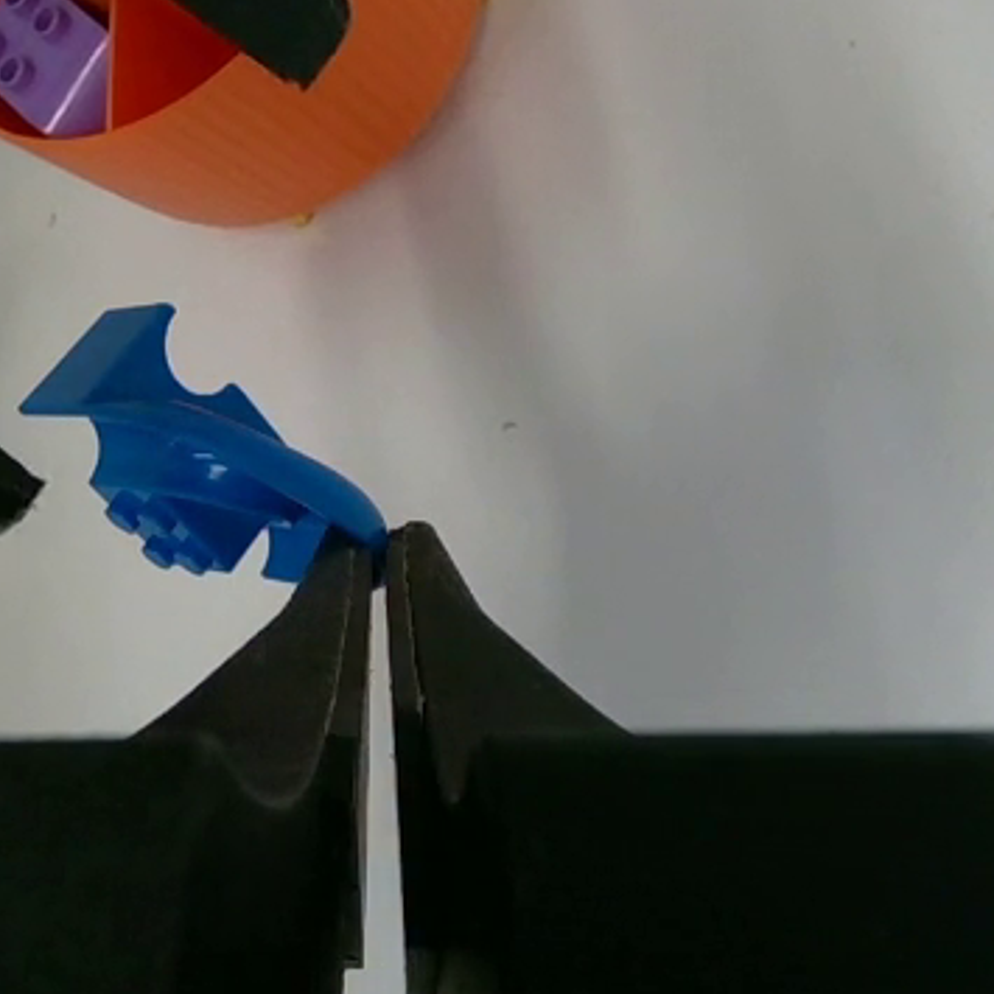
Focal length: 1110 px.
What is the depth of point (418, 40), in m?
0.291
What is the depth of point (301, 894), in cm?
4.9
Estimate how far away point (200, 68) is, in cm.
29.0
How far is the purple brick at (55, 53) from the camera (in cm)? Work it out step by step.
Actual size ≈ 3.3 cm
Opposite edges: (8, 108), (91, 13)
Size in the image = √((91 − 8)² + (108 − 13)²) = 126 px
Depth = focal length × actual size ÷ size in the image = 1110 × 3.3 ÷ 126 = 29.1 cm
